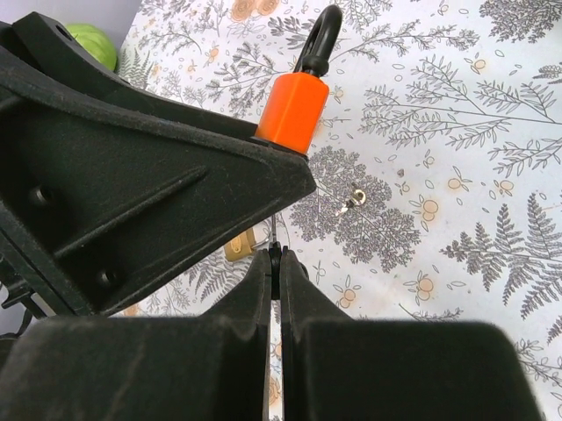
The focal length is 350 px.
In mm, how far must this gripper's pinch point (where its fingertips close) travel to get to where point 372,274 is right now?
154

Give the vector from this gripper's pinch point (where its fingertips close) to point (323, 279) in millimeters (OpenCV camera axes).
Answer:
(38, 38, 152)

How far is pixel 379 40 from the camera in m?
0.316

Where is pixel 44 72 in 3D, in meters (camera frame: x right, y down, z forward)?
(-0.098, -0.059, 0.141)

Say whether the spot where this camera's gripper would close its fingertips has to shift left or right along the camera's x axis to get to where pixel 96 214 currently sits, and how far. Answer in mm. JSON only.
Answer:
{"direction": "left", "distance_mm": 54}

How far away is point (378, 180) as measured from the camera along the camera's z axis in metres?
0.292

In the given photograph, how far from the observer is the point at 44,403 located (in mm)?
30

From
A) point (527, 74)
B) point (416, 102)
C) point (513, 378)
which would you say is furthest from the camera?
point (416, 102)

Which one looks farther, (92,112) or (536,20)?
(536,20)

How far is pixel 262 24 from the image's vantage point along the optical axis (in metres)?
0.401

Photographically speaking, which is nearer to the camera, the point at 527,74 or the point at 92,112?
the point at 92,112

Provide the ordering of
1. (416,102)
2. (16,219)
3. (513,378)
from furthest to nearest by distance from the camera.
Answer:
(416,102) → (16,219) → (513,378)

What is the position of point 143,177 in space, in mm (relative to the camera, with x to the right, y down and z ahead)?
(-41, -11, 103)

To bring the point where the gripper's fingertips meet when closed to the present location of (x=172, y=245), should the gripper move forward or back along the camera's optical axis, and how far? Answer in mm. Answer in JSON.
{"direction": "back", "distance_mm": 37}

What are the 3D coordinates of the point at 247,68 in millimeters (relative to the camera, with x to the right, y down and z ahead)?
(-40, -169, 400)

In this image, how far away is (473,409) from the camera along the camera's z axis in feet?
0.097

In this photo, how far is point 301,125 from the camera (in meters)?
0.117

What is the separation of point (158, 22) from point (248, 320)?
1.889 feet

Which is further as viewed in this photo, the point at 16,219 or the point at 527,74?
the point at 527,74

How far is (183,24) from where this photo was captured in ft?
1.588

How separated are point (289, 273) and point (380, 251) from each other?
18.4 cm

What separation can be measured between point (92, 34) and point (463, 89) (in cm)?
51.9

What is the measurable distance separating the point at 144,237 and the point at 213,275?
267mm

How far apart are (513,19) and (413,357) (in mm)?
323

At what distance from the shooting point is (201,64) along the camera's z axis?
44.6 cm

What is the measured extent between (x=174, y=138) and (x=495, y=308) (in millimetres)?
236

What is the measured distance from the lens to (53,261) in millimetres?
92
